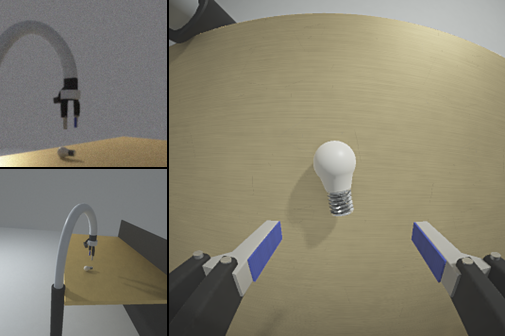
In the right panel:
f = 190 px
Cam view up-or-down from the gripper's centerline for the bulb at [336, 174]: up
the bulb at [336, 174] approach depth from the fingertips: 7.4 cm
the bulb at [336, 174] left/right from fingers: 0.9 cm to the left
